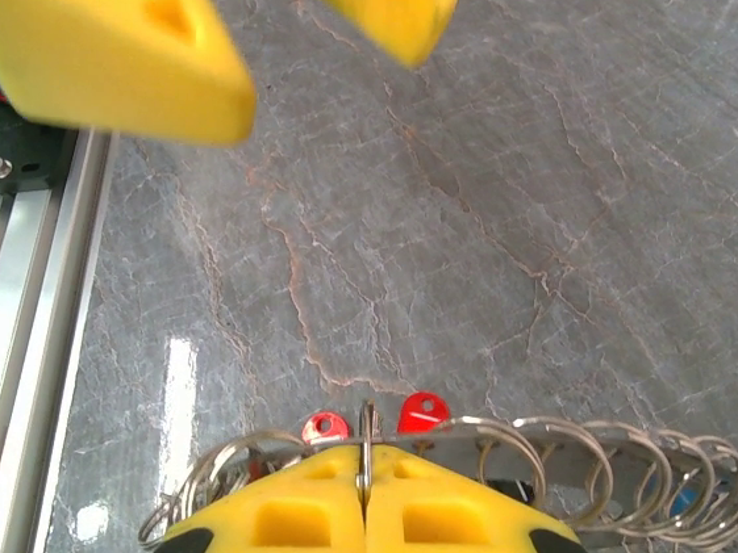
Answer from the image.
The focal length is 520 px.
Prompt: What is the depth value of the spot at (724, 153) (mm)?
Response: 306 mm

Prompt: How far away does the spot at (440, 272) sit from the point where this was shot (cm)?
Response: 27.4 cm

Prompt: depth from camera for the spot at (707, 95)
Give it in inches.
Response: 13.0 in

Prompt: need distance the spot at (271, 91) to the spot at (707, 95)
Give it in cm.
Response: 28.5 cm

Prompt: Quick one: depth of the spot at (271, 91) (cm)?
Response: 34.9 cm

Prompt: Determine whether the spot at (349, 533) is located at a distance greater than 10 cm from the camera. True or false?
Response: false

